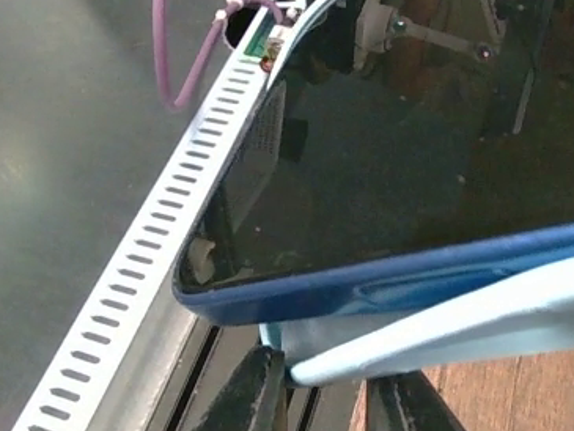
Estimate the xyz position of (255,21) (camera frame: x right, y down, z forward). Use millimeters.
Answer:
(-27, -167, 518)

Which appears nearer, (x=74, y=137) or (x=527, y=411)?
(x=527, y=411)

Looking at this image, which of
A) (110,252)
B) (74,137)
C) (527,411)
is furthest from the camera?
(74,137)

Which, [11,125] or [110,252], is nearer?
[110,252]

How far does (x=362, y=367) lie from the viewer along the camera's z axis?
74mm

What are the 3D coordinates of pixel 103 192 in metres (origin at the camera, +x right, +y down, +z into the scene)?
(-0.126, -0.016, 0.430)

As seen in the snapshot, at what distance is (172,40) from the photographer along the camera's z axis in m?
0.513

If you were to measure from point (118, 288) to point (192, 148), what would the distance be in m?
0.114

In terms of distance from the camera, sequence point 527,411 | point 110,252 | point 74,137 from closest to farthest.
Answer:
1. point 527,411
2. point 110,252
3. point 74,137

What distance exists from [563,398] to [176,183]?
27.3 centimetres

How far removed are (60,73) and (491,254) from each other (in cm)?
49.8

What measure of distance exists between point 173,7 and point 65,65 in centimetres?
10.7

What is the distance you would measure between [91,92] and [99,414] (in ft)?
0.832

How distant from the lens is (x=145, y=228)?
0.409 meters

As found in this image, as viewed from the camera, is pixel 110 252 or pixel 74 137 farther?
pixel 74 137

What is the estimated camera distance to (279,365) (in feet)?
0.280

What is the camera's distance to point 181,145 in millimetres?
446

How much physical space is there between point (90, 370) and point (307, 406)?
125mm

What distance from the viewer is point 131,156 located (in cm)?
44.5

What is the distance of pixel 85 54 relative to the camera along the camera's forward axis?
51.1cm

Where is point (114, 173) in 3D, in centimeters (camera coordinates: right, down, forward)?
(-12.1, -3.0, 43.8)

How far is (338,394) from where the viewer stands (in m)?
0.344

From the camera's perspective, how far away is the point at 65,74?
19.62 inches
